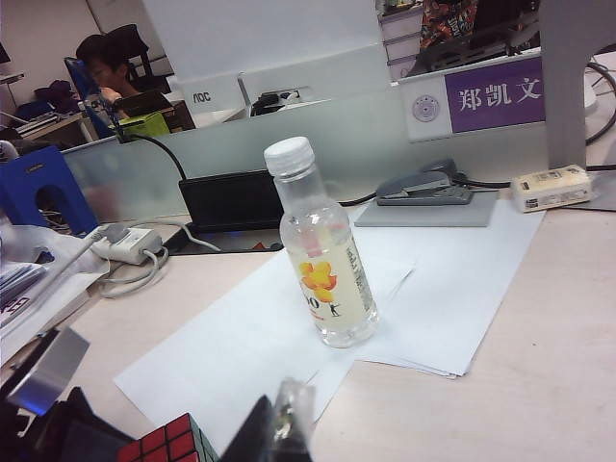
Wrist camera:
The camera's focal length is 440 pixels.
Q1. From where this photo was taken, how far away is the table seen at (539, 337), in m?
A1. around 0.369 meters

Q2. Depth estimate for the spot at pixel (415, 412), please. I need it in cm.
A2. around 34.3 centimeters

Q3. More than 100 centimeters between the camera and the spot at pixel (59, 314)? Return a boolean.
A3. false

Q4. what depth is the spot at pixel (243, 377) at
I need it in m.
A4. around 0.433 meters

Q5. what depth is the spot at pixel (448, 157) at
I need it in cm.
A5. around 61.9 centimeters

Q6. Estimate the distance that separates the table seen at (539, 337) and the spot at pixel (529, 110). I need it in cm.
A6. around 30.6 centimeters

